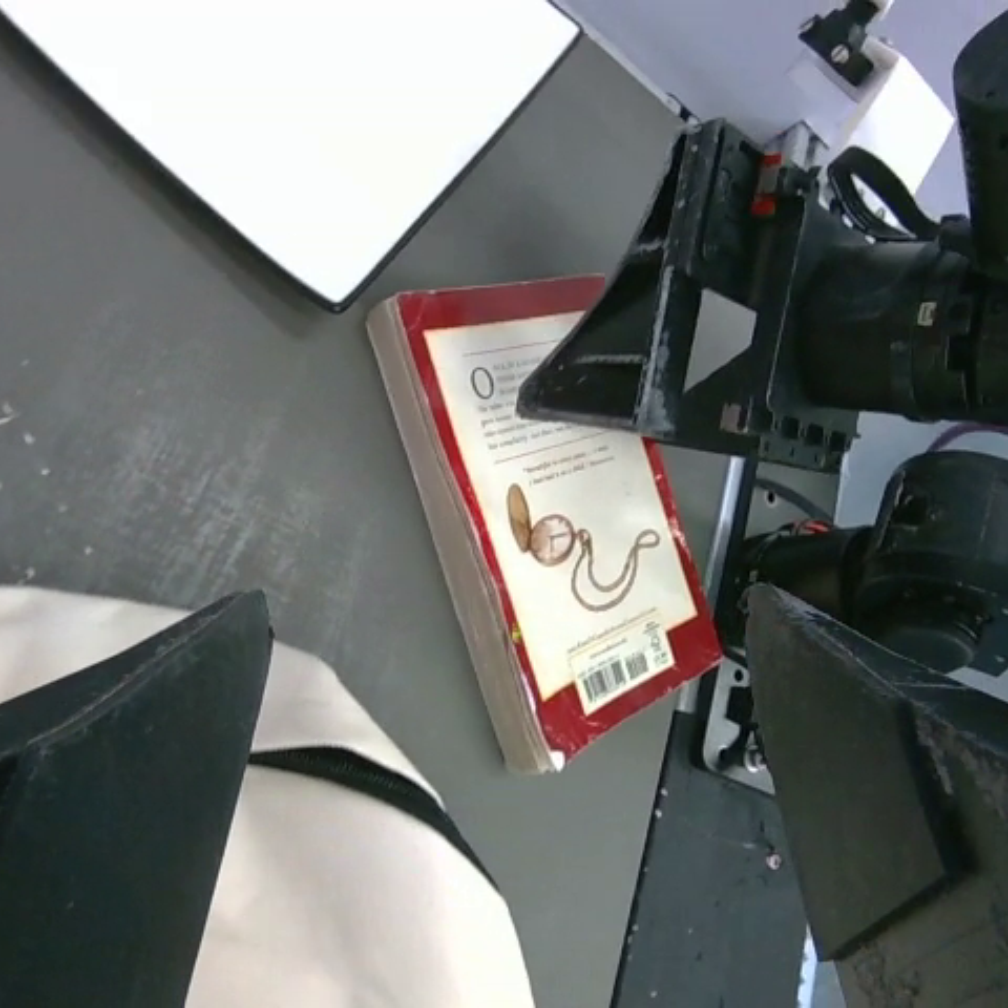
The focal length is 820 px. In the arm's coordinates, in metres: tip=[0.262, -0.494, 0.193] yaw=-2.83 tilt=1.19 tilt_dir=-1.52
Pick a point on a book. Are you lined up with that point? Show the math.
Book: pixel (578, 597)
Spot straight below the gripper: (285, 652)
Offset right in the picture ≈ 0.136 m
Offset up in the picture ≈ 0.030 m
Picture right, in the arm's axes = (cos(yaw), sin(yaw)) = (cos(-2.83), sin(-2.83)) = (-0.952, -0.307)
Picture up, in the arm's axes = (-sin(yaw), cos(yaw)) = (0.307, -0.952)
Move = offset right * picture right + offset up * picture up = 0.136 * (-0.952, -0.307) + 0.030 * (0.307, -0.952) = (-0.120, -0.070) m
Target = tip + move = (0.262, -0.494) + (-0.120, -0.070) = (0.142, -0.564) m
Distance to move = sqrt((-0.120)^2 + (-0.070)^2) = 0.139 m
Lined up (within 0.02 m)? 0.139 >= 0.02, so no
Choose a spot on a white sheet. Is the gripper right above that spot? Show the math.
White sheet: pixel (316, 120)
Spot straight below the gripper: (285, 652)
Offset right in the picture ≈ 0.006 m
Offset up in the picture ≈ 0.210 m
Picture right, in the arm's axes = (cos(yaw), sin(yaw)) = (cos(-2.83), sin(-2.83)) = (-0.952, -0.307)
Picture up, in the arm's axes = (-sin(yaw), cos(yaw)) = (0.307, -0.952)
Move = offset right * picture right + offset up * picture up = 0.006 * (-0.952, -0.307) + 0.210 * (0.307, -0.952) = (0.059, -0.202) m
Target = tip + move = (0.262, -0.494) + (0.059, -0.202) = (0.321, -0.696) m
Distance to move = sqrt(0.059^2 + (-0.202)^2) = 0.210 m
Lined up (within 0.02 m)? 0.210 >= 0.02, so no
